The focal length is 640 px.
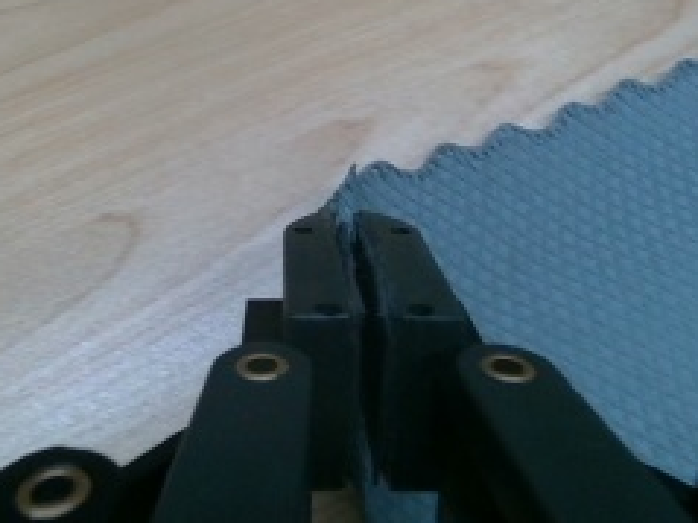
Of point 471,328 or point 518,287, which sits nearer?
point 471,328

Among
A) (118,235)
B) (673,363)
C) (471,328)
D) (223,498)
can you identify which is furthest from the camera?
(118,235)

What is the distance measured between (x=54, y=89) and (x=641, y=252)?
120 mm

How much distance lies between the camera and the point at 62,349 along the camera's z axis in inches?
4.28

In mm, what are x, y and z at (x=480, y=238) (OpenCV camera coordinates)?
(21, -4, 104)

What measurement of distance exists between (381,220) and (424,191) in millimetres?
15

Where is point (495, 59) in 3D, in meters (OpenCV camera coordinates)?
(0.032, -0.045, 0.142)

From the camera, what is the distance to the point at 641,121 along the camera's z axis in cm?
12.0

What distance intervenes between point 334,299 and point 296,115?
65 millimetres

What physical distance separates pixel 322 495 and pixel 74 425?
1.77 inches

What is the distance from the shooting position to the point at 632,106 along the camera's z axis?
122mm

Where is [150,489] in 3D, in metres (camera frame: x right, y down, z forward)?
(-0.020, 0.023, 0.063)

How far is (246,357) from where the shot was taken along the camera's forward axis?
72 mm

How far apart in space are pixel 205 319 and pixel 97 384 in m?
0.02

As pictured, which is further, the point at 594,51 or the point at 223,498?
the point at 594,51

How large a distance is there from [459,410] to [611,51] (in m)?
0.11

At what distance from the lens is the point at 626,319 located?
0.10 m

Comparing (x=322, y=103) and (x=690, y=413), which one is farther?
(x=322, y=103)

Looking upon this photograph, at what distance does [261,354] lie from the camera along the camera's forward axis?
0.237 ft

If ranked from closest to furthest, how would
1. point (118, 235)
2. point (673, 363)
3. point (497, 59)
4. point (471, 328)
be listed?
1. point (471, 328)
2. point (673, 363)
3. point (118, 235)
4. point (497, 59)

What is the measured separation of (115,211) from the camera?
0.12m

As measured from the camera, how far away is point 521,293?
100 millimetres

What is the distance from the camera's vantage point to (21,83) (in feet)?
0.43
